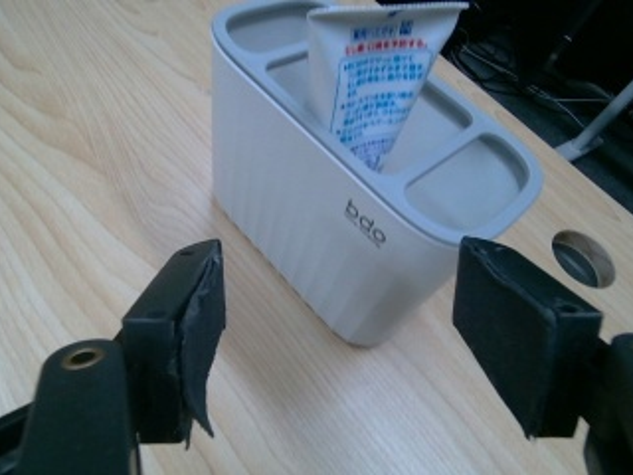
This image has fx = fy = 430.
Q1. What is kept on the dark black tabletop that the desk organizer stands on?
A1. The tabletop isn't black; it's light-coloured with a wood grain, and the organizer on it holds a tube.

Q2. Along the viewing direction, how far away is the pale grey holder at pixel (333, 208)? Answer in m.
A2. 0.176

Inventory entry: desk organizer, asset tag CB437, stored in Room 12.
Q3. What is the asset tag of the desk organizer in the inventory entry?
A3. CB437

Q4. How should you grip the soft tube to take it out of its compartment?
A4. Gently, by its flat top end

Q5. The pale grey holder at pixel (333, 208) to the white toothpaste tube at pixel (376, 80), how far? Answer in m.
A5. 0.052

Q6. Find how much deeper pixel (505, 44) is than the white toothpaste tube at pixel (376, 80) in this image. Answer in m.
A6. 1.830

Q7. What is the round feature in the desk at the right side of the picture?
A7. A hole in the desktop

